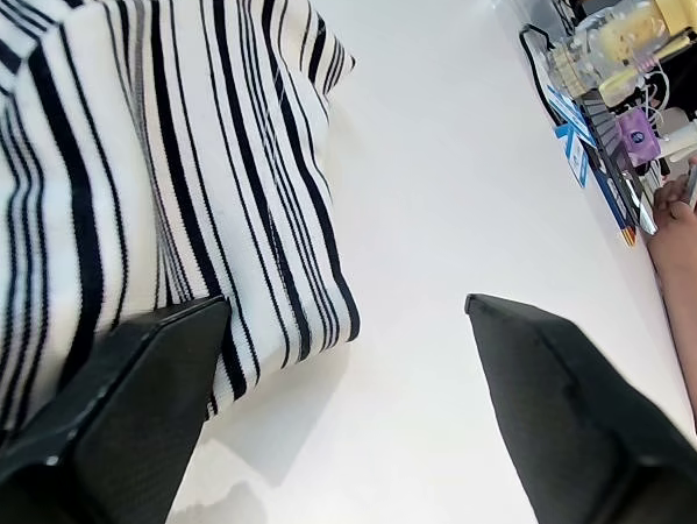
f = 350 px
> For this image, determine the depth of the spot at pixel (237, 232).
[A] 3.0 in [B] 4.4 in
B
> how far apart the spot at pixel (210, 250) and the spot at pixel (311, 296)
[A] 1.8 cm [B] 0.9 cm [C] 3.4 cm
C
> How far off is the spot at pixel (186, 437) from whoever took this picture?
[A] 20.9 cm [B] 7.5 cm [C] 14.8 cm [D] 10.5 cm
B
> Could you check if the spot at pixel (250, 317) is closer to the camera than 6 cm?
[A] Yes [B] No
B
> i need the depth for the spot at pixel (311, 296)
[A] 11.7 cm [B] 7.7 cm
A
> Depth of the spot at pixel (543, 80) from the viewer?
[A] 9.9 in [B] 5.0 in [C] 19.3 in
C
